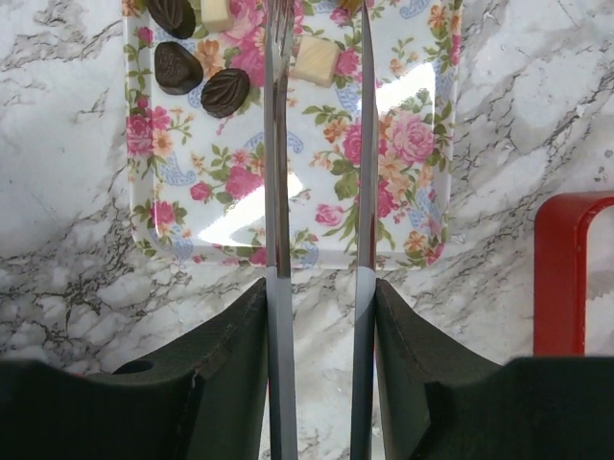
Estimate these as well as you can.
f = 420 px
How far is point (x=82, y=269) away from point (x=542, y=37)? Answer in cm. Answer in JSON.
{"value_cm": 36.1}

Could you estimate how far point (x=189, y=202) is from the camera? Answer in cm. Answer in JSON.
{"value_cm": 29.8}

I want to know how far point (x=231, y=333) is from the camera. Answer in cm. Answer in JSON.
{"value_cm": 9.4}

